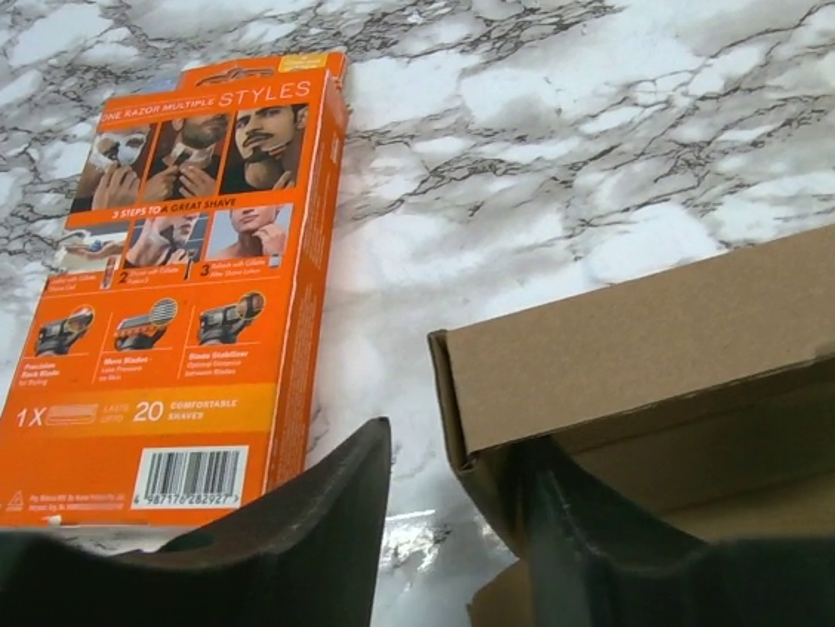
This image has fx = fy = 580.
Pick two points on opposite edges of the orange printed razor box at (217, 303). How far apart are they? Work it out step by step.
Real size ≈ 10.1 cm
Edges: (47, 282), (320, 316)
Apparent size = √((320 − 47)² + (316 − 282)²) = 275 px
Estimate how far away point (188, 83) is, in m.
0.255
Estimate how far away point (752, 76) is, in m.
0.218
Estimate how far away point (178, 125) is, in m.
0.226
